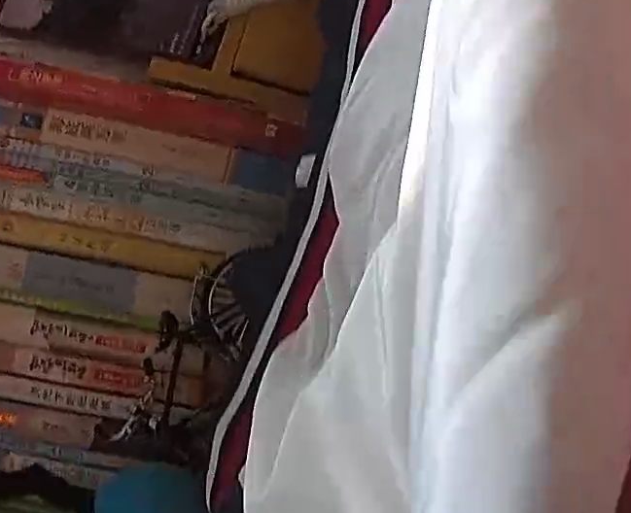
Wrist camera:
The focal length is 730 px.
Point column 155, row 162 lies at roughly 45.2 cm from the camera.
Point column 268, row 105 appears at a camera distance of 43.8 cm.
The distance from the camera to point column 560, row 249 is 7.6 cm.
